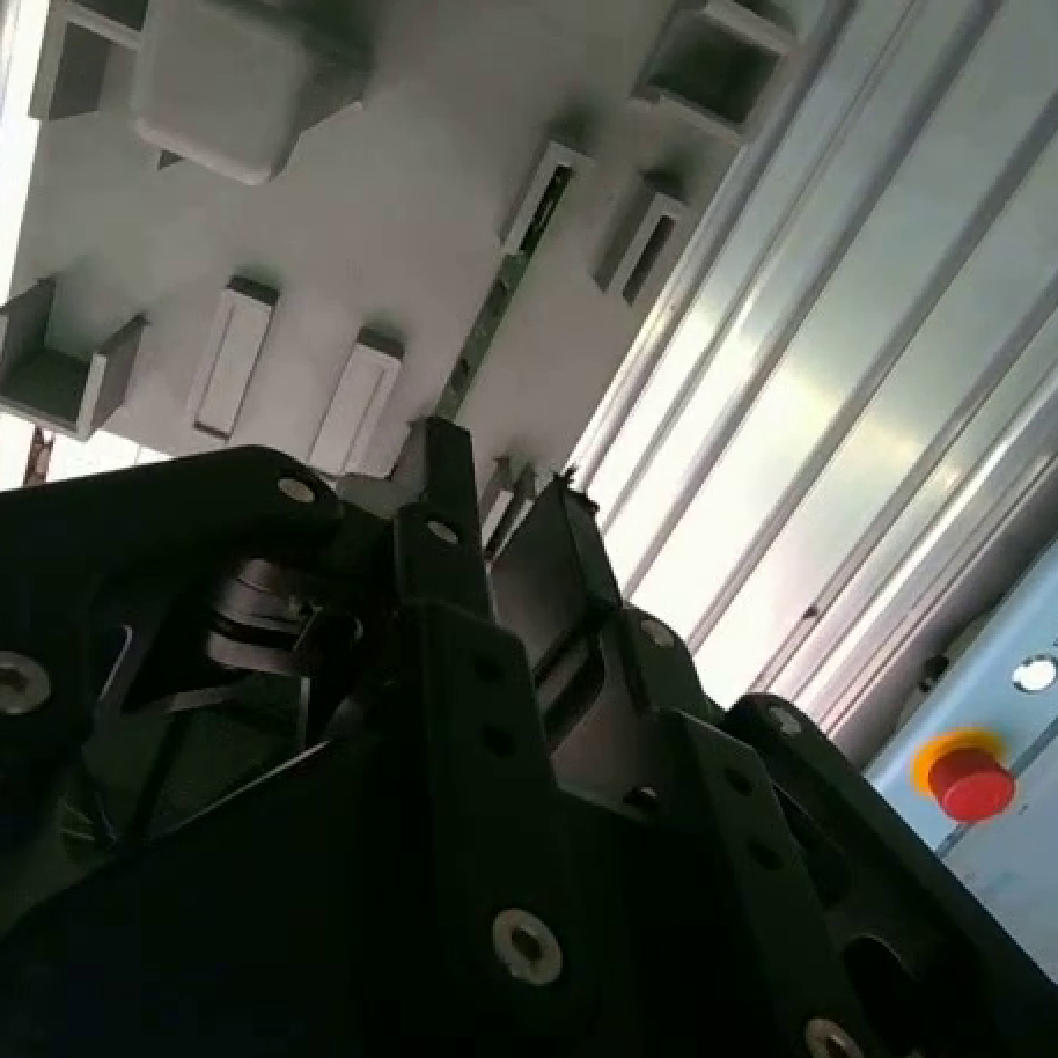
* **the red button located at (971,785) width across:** 3.0 cm.
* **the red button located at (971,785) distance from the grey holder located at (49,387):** 37.4 cm.
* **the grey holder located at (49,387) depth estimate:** 31.3 cm.
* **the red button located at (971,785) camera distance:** 35.4 cm.
